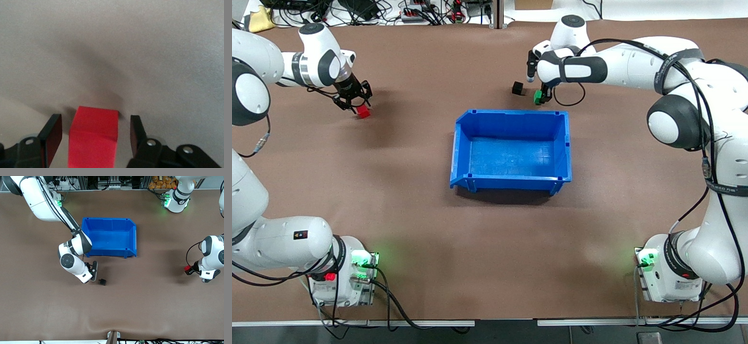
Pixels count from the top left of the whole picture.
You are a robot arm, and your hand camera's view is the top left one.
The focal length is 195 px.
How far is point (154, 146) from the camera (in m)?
0.111
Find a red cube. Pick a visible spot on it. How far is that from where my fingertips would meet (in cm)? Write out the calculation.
Where the fingertips would meet: pixel (95, 132), depth ≈ 16.4 cm
Red cube: pixel (94, 145), depth ≈ 13.4 cm
Ahead = object depth - fingertip depth = 13.4 - 16.4 = -3.0 cm
Right of the fingertips ≈ 0.1 cm
Down from the fingertips ≈ -0.3 cm
Distance = √(ahead² + right² + down²) = √((-3.0)² + 0.1² + (-0.3)²) = 3.0 cm
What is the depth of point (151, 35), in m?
0.139
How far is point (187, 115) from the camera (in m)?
0.153
